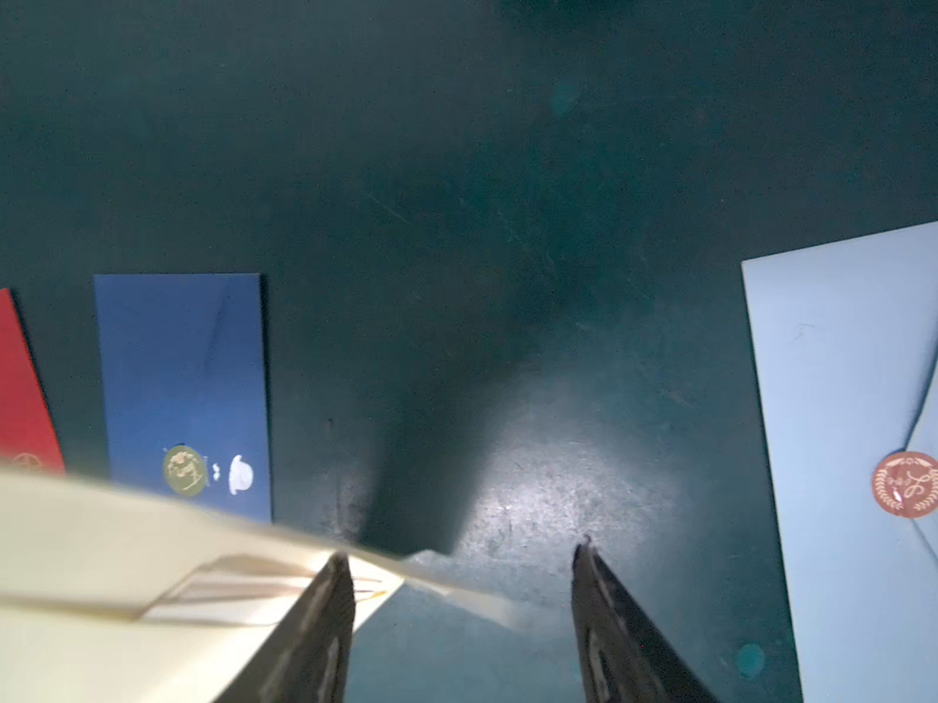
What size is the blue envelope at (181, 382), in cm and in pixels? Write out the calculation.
Physical span ≈ 12.9 cm
Edge pixels: (177, 274), (187, 497)
Apparent span = √((187 − 177)² + (497 − 274)²) = 223 px
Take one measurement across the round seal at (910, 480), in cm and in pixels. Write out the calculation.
Physical span ≈ 3.0 cm
Edge pixels: (910, 452), (910, 518)
Apparent span = 518 − 452 = 66 px
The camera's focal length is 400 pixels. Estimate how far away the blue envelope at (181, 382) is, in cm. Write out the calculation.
Distance from the camera = focal length × physical span / apparent span = 400 × 12.9 / 223 = 23.1 cm
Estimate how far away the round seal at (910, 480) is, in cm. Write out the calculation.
Distance from the camera = focal length × physical span / apparent span = 400 × 3.0 / 66 = 18.2 cm
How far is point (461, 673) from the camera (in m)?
0.23
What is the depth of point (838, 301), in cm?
18.5
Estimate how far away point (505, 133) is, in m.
0.20
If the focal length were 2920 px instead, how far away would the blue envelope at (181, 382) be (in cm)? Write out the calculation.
Distance from the camera = focal length × physical span / apparent span = 2920 × 12.9 / 223 = 168.9 cm
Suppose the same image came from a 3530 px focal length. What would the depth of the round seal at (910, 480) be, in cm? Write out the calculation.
Distance from the camera = focal length × physical span / apparent span = 3530 × 3.0 / 66 = 160.5 cm
